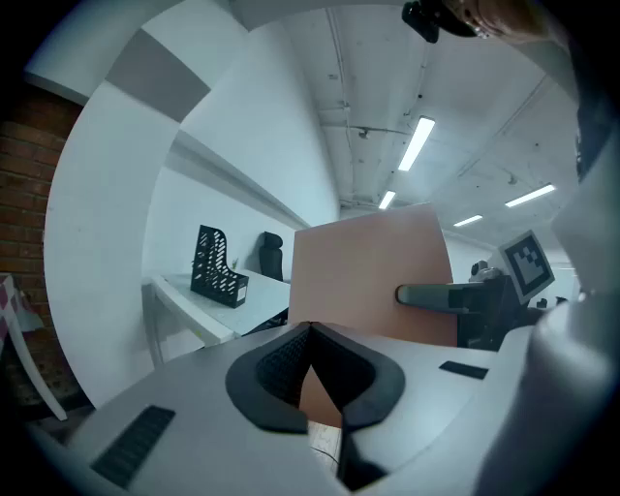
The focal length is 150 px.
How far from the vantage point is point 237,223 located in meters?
1.170

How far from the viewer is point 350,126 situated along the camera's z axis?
186.0cm

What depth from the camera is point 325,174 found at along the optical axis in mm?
2823

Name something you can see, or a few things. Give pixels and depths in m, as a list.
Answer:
- file holder (215, 266): 0.567 m
- folder (373, 276): 0.183 m

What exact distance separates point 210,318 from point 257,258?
3.752ft

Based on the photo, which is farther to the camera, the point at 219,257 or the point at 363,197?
the point at 363,197

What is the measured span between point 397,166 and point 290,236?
9.395 ft

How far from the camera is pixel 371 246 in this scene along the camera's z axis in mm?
193

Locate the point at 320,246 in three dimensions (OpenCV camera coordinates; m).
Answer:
(0.016, -0.004, 0.234)

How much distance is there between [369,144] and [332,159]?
33.86 inches

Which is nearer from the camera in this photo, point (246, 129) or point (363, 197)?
point (246, 129)

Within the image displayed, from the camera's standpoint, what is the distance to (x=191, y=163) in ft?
2.143

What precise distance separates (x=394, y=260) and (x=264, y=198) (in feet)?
4.878

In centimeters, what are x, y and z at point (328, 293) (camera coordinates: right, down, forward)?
(2.7, 6.3, 20.4)

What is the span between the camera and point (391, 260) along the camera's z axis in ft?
0.576

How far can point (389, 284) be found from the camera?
0.557 ft

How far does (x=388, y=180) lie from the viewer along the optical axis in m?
3.357

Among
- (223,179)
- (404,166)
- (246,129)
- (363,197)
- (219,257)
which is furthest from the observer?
(363,197)
